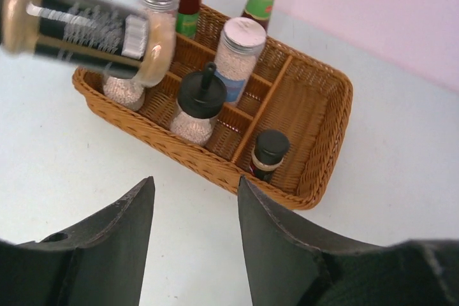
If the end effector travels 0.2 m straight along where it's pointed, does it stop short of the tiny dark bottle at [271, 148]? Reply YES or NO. NO.
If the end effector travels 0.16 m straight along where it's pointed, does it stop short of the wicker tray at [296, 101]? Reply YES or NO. YES.
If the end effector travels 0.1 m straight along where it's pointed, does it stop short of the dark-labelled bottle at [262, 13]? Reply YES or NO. YES.
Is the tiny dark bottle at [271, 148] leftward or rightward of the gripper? Right.
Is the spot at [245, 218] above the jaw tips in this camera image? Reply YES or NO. NO.
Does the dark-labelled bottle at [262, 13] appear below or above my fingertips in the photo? Above.
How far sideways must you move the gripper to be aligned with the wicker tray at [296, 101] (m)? 0.186 m right.
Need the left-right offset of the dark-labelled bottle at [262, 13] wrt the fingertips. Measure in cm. 9.7 cm right.
